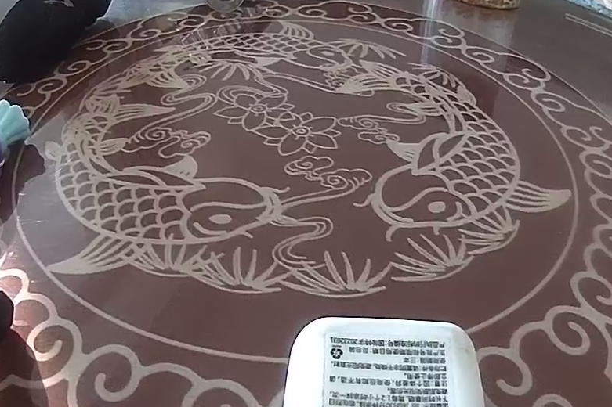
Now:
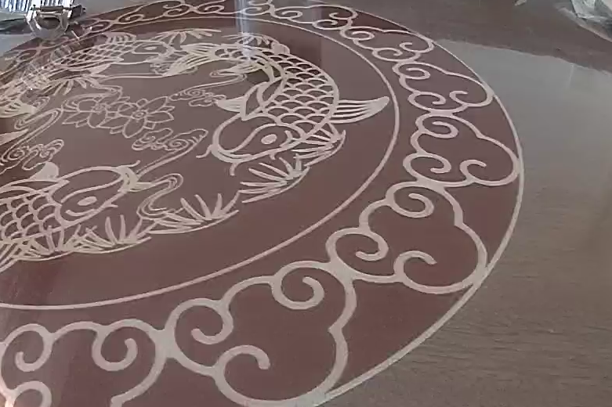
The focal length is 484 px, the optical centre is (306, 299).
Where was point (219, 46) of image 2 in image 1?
[402, 73]
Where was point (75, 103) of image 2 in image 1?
[233, 94]
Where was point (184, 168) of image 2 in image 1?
[336, 214]
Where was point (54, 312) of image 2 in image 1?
[151, 342]
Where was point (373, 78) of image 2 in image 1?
[558, 163]
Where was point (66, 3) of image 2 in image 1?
out of view
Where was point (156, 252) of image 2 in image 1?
[282, 309]
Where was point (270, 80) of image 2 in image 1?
[450, 132]
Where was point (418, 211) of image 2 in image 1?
[572, 346]
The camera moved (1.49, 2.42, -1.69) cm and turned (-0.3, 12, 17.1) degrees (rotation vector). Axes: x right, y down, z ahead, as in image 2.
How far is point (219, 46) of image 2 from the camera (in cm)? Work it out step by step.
Same point in image 1: (402, 73)
Lens distortion: too large to triangulate
Estimated depth ≈ 24.6 cm
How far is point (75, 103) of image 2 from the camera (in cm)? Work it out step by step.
Same point in image 1: (233, 94)
Lens distortion: too large to triangulate
Estimated depth ≈ 21.5 cm
